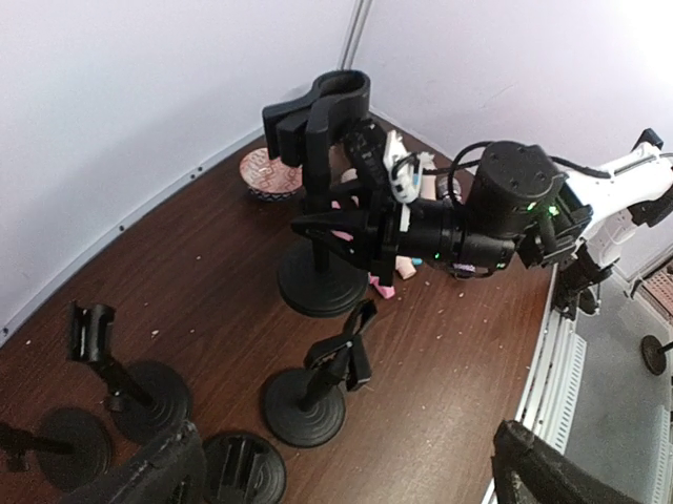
Looking through the camera, the spot at pixel (413,88) is about 33.0 inches away.
Straight-line distance, the spot at pixel (204,289) to the spot at pixel (413,88): 28.1 inches.
In this photo, of the spot at pixel (204,289) and the spot at pixel (131,395), the more distant one is the spot at pixel (204,289).
In camera coordinates, the spot at pixel (375,378) has a depth of 19.3 inches.
Comparing how far the spot at pixel (556,384) and the spot at pixel (39,339) are from the camera, the farther is the spot at pixel (556,384).
